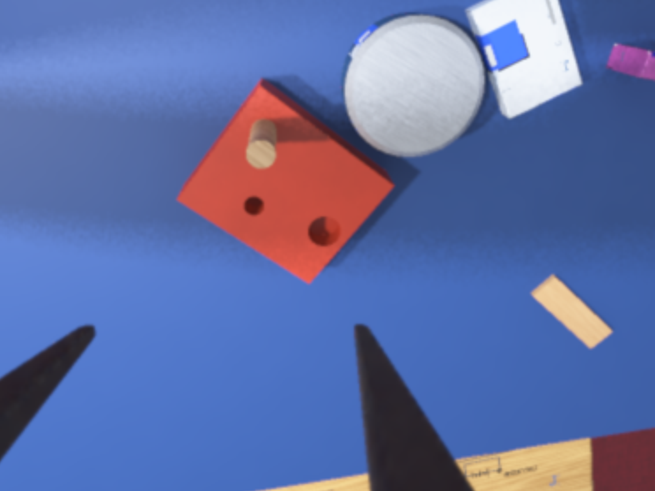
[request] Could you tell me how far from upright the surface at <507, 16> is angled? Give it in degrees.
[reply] ~90°
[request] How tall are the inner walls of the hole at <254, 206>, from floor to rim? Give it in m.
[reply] ~0.017 metres
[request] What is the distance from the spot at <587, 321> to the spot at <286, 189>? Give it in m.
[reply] ~0.274 metres
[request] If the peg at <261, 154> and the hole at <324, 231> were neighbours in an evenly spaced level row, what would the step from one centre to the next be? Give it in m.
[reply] ~0.079 metres
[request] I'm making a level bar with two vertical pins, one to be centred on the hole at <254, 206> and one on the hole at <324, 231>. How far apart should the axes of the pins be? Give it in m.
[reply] ~0.050 metres
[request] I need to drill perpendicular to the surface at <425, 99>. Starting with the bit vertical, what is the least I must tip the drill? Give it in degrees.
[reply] ~0°
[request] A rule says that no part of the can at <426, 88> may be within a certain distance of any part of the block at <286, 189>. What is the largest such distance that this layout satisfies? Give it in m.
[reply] ~0.013 metres
